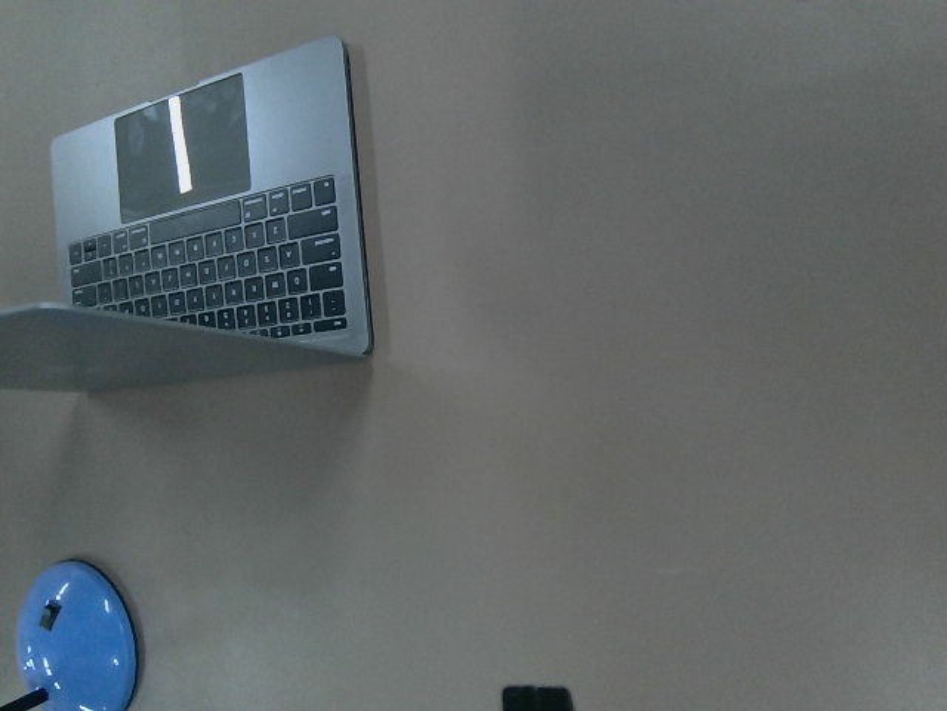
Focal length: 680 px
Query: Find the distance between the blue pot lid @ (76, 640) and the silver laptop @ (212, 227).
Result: The distance from the blue pot lid @ (76, 640) to the silver laptop @ (212, 227) is 357mm.
